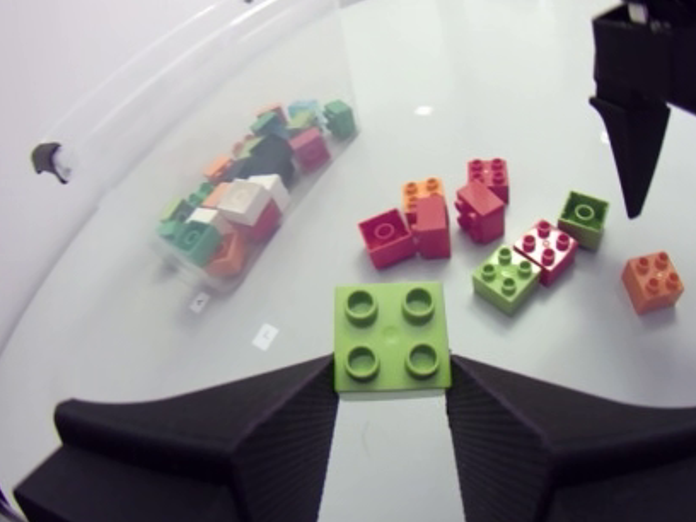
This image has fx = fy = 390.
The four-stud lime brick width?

I'd say 3 centimetres.

